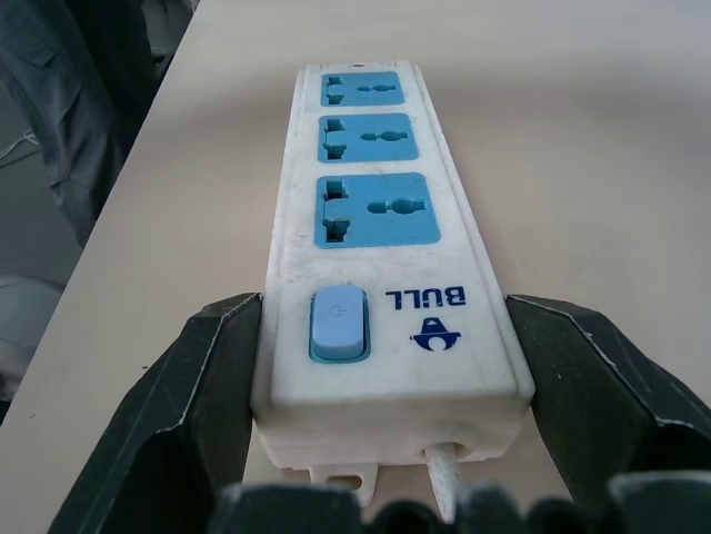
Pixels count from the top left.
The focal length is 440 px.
Across, is the power strip bigger than 40 millimetres? Format: JSON
Answer:
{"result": true}
In this image, is the blue switch narrower than 26 millimetres? Format: JSON
Answer:
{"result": true}
What distance is the power strip from the camera at, in millimetres? Format: JSON
Answer:
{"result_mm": 85}
Where along the depth axis is the blue switch, counting from the camera, in millimetres? Format: JSON
Answer:
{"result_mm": 90}
